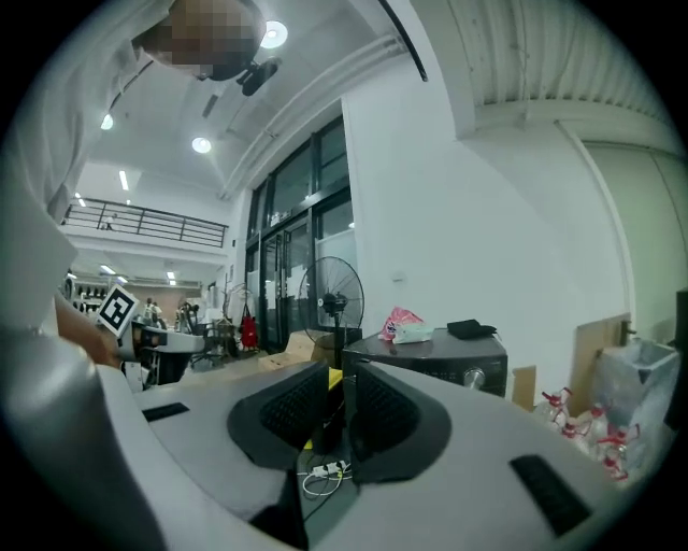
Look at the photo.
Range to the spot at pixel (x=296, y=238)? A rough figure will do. About 2.8 m from the camera.
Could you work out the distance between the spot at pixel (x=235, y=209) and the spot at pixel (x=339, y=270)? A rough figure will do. Approximately 4.8 m.
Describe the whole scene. This is a wide fisheye view of a large indoor space with white walls, tall dark-framed windows and a railed upper level. A dark front-loading appliance with a pink package on top stands near a black fan, with clear bottles with red caps and handles off to the right. A person in a light top leans in at the left, and the two black gripper fingers are in the foreground.
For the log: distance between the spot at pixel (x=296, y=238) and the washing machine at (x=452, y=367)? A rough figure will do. It comes to 2.9 m.
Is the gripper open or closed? Slightly open, with a narrow gap.
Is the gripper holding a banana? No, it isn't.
